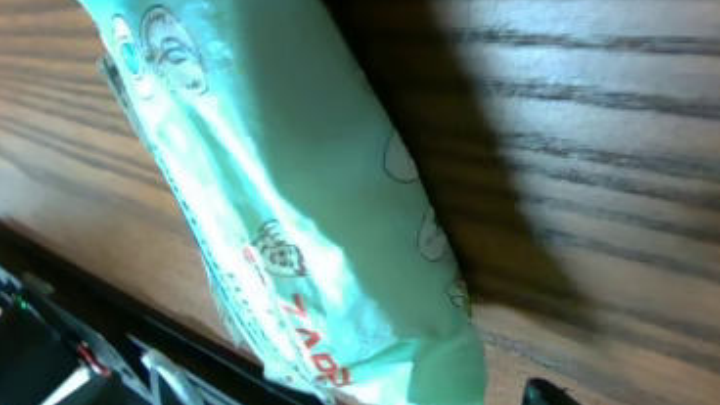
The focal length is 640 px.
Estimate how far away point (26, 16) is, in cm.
19.7
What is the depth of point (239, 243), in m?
0.110
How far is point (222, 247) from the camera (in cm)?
11.5
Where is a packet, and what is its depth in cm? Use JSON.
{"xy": [269, 196], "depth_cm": 10.1}
